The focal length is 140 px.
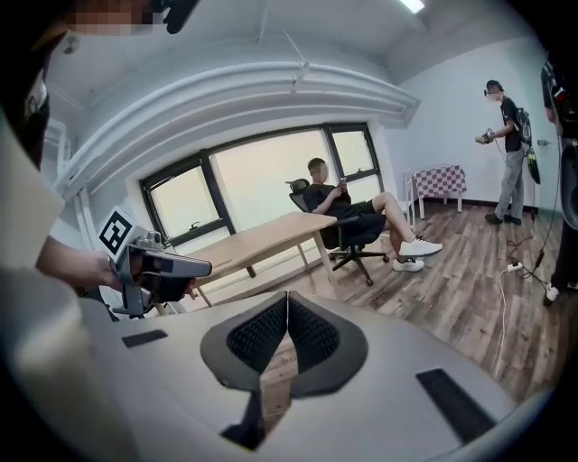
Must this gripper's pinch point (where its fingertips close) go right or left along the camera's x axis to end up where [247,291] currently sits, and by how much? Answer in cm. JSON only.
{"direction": "left", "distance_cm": 49.7}

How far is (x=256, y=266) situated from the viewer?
172.5 centimetres

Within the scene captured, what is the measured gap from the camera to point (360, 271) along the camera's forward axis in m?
1.295

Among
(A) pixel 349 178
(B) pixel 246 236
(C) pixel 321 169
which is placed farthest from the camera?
(A) pixel 349 178

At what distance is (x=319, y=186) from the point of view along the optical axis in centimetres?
133.1

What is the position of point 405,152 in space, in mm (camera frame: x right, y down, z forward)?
(2126, -1406, 1935)

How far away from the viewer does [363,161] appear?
201.4 centimetres

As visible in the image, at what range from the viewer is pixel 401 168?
6.345 ft

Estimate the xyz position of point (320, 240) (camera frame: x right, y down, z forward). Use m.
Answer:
(0.177, 0.089, 0.849)

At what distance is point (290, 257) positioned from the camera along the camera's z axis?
73.44 inches

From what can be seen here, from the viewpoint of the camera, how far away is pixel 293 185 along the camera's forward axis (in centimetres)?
141.3

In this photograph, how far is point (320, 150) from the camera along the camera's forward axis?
172.5cm

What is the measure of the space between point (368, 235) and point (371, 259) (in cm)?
56.1

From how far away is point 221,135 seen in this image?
3.693 ft

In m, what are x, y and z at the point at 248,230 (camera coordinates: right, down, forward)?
(-0.406, 0.038, 1.238)

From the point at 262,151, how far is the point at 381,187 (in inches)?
82.72

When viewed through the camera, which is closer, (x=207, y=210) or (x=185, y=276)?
(x=185, y=276)

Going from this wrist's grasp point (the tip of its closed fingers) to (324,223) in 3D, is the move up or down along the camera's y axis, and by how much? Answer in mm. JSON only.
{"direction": "up", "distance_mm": 71}

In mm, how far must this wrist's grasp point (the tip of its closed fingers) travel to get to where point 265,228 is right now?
1035

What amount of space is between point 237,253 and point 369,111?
2.539m

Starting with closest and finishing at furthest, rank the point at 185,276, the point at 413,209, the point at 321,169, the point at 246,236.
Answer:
the point at 185,276, the point at 246,236, the point at 321,169, the point at 413,209

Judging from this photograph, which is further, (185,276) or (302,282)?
(302,282)

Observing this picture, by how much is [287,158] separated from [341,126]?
1067mm

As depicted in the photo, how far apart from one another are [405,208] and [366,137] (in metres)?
1.479

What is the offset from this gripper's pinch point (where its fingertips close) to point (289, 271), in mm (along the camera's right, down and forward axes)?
(-26, 481, 1471)

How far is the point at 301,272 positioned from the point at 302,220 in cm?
85.5

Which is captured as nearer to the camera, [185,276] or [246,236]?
[185,276]
